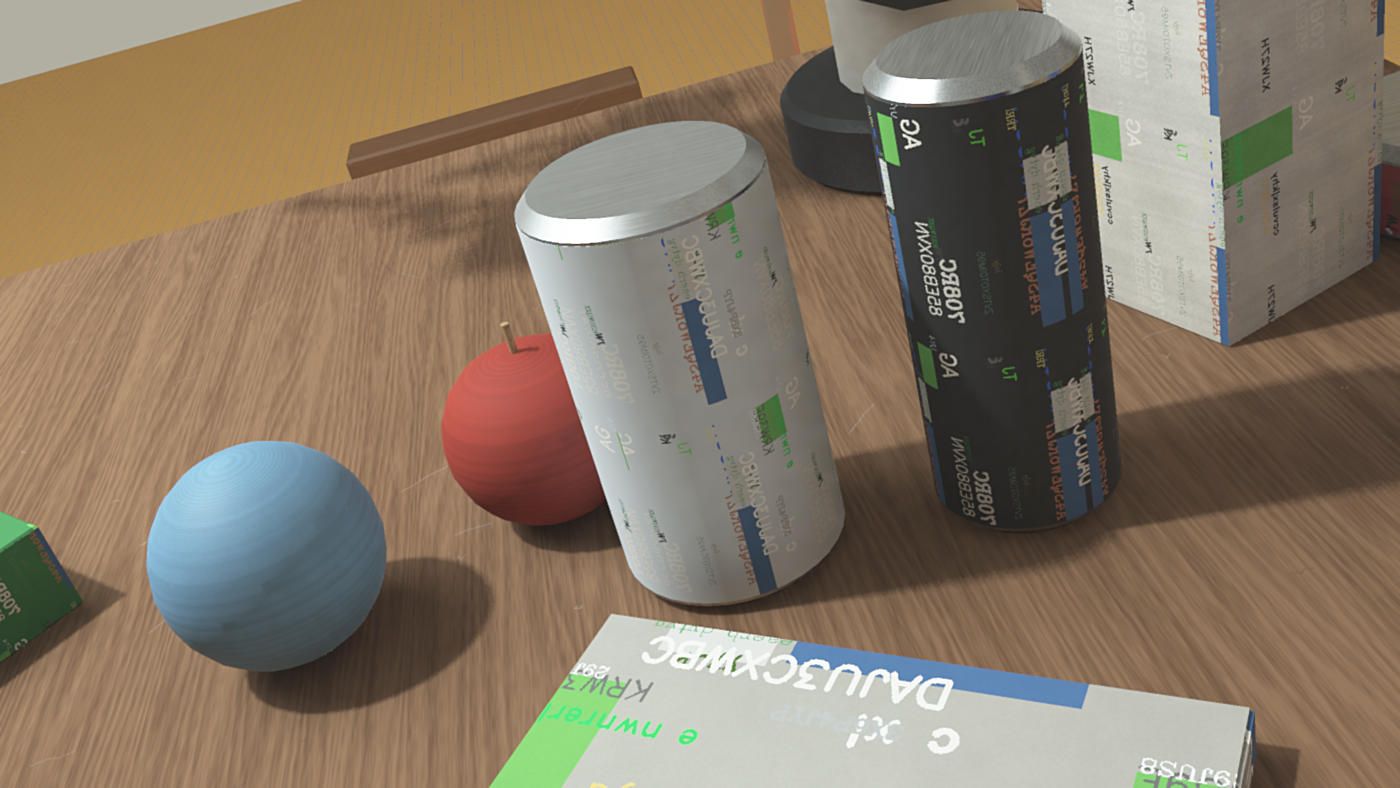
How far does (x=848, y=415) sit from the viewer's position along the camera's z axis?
0.455m

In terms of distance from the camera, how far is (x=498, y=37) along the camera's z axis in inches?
141.69

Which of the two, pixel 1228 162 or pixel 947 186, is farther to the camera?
pixel 1228 162

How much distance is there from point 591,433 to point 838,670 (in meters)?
0.092

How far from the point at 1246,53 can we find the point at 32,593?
413 millimetres

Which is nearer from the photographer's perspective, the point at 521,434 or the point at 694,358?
the point at 694,358

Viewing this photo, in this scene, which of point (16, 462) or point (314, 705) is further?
point (16, 462)

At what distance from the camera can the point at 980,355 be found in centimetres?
35.1

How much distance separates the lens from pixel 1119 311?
471 mm

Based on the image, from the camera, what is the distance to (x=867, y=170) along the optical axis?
23.11 inches

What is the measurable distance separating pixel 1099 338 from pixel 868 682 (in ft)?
0.357

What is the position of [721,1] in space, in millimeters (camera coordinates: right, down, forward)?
(53, -968, 3394)

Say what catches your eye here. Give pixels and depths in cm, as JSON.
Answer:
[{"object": "ball", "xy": [266, 556], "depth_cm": 37.1}]

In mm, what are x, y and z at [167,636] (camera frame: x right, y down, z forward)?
(-170, 77, 439)

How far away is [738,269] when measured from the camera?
1.105 feet

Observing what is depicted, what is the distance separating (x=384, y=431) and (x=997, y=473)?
0.819ft

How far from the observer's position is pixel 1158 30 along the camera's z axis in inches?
15.86

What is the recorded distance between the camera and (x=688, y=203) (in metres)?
0.326
